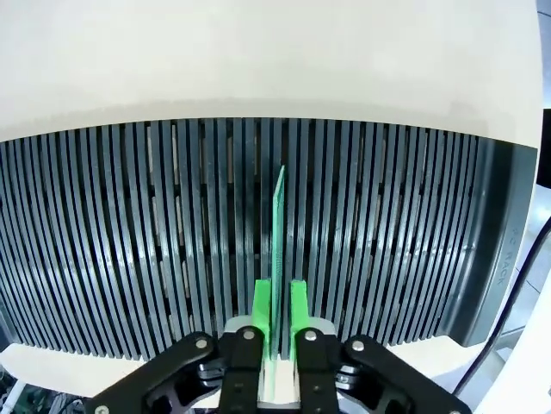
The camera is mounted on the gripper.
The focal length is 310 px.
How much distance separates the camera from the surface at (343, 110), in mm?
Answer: 194 millimetres
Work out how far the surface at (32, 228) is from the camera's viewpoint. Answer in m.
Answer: 0.170 metres
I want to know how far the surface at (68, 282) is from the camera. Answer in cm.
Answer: 18.6 centimetres
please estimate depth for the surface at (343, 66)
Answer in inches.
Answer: 7.2 inches
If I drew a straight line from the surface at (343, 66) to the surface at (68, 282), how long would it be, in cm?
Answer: 24.5 centimetres
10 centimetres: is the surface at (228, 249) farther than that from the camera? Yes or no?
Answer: yes
